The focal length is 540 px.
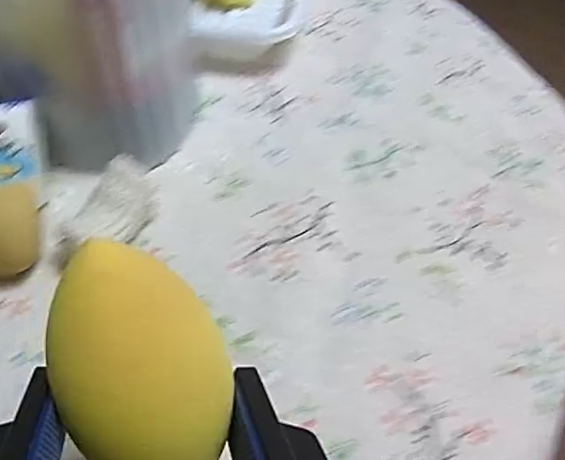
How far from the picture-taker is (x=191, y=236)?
0.239m

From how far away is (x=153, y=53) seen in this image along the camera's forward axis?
0.232m

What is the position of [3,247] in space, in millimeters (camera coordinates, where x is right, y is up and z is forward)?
(-113, -7, 199)

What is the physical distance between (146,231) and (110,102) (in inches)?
2.47

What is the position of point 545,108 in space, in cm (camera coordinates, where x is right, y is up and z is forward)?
(18.4, 8.1, 33.1)

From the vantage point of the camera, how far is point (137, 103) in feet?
0.787

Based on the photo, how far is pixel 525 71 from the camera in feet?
1.200

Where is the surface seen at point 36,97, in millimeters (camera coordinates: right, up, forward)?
(-117, 66, 235)

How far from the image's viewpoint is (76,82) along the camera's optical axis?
22.6 centimetres

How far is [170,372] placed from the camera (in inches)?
3.45

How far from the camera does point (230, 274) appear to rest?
0.741ft

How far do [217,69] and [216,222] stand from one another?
0.133m

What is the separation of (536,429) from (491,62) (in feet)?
0.892

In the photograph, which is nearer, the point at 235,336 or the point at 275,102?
the point at 235,336

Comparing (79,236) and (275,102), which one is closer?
(79,236)

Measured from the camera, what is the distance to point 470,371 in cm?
20.3

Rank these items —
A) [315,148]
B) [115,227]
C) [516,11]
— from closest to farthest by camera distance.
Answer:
1. [115,227]
2. [315,148]
3. [516,11]

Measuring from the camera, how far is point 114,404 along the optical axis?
8.5 cm

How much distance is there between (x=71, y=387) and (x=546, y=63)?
61.92 inches

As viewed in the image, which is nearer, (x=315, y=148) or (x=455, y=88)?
(x=315, y=148)

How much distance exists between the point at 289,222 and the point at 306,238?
12mm

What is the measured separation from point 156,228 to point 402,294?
11.4 centimetres

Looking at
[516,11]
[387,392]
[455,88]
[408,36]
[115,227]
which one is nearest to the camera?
[387,392]
